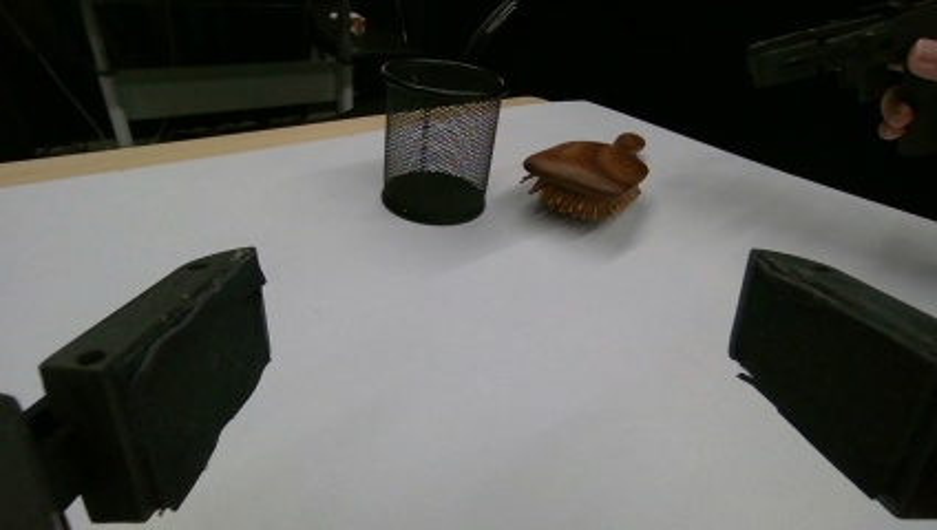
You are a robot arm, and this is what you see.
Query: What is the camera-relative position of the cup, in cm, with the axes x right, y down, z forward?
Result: (-1.6, -10.7, 29.9)
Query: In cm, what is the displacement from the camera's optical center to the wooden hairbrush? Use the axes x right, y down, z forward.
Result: (8.8, -6.6, 34.5)
